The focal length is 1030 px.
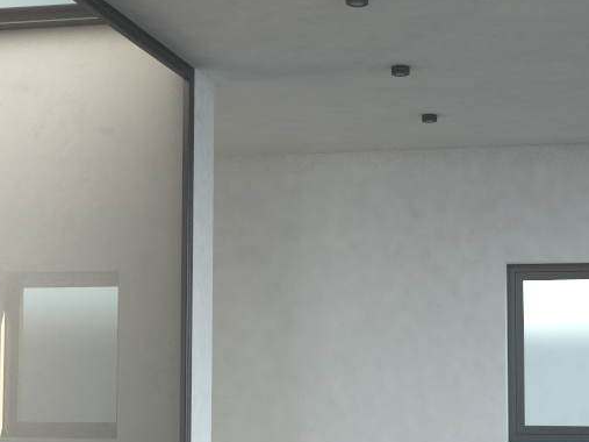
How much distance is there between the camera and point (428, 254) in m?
6.26

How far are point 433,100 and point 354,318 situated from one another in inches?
67.5

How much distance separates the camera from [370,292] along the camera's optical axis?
6.32m

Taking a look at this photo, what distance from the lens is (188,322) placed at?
4495 millimetres

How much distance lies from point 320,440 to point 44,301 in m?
3.28

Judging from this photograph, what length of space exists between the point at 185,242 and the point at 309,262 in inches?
79.9

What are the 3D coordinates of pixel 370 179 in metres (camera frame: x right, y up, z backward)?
(0.47, 0.26, -6.42)

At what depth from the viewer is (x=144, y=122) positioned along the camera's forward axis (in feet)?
13.6

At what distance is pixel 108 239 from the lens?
3.79 meters

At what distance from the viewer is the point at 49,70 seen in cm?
343

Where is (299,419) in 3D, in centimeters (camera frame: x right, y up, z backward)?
(3, -122, -634)

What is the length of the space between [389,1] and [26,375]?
70.3 inches

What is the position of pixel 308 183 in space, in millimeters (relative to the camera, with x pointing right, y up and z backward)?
(91, 235, -6518)

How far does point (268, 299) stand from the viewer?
649cm

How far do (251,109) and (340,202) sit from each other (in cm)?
123

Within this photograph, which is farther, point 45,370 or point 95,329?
point 95,329

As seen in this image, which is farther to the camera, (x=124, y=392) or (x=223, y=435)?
(x=223, y=435)

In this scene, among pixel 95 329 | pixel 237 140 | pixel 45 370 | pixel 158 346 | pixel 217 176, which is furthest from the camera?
pixel 217 176

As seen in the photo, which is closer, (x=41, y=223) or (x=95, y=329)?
(x=41, y=223)

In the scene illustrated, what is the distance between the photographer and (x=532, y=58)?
4.38 m

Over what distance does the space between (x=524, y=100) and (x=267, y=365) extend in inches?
94.7

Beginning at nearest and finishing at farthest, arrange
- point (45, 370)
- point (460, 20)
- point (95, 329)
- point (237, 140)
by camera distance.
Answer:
point (45, 370)
point (95, 329)
point (460, 20)
point (237, 140)

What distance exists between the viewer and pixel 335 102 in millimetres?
5233
